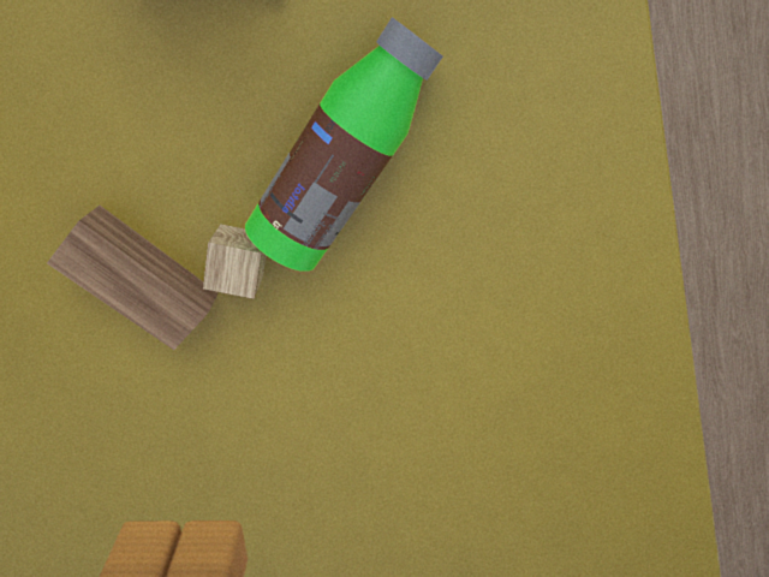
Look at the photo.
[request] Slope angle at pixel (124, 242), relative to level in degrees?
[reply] 90 deg
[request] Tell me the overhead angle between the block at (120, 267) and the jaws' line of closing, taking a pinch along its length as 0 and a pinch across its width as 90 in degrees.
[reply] 44 deg
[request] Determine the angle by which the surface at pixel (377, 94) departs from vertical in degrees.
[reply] 69 deg
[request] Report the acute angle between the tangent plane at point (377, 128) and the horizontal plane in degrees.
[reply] 15 deg
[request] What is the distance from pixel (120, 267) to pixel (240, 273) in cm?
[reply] 6.6 cm
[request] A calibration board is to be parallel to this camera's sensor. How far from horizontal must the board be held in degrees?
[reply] 27 deg
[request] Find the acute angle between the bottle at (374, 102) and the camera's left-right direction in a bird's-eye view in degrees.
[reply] 55 deg
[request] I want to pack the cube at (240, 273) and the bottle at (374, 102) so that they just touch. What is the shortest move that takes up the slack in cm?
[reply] 0.8 cm
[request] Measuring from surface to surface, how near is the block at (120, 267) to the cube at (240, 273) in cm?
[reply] 1.3 cm
